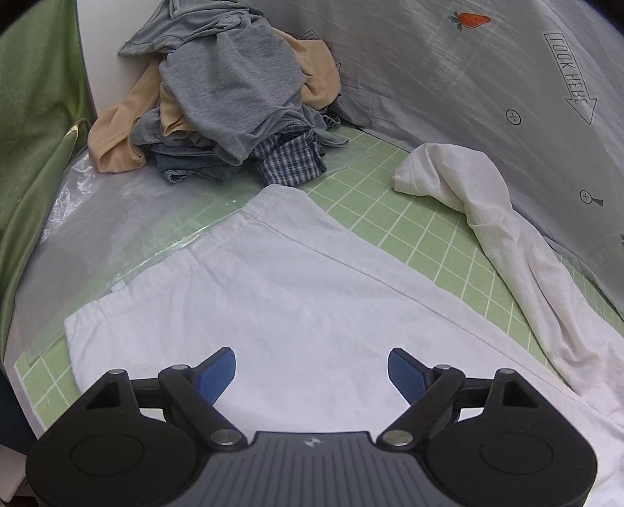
Question: From this vantage point, how far off is the spot at pixel (208, 266)?
Answer: Approx. 27.9 cm

Question: From this vantage point, how far off is the long sleeve at (503, 250)?
Answer: Approx. 32.8 cm

Question: From this vantage point, how far off is the green gridded table at (421, 230)?
Answer: Approx. 35.9 cm

Question: From this vantage point, how far off is the grey curtain at (488, 98)?
Answer: Approx. 34.7 cm

Question: From this vantage point, how far off is the spot at pixel (243, 351)?
Answer: Approx. 23.5 cm

Question: From this vantage point, how far off is the spot at pixel (189, 97)?
Answer: Approx. 29.3 cm

Question: I want to know how far the spot at pixel (384, 350) is from the camera.
Answer: Approx. 25.4 cm

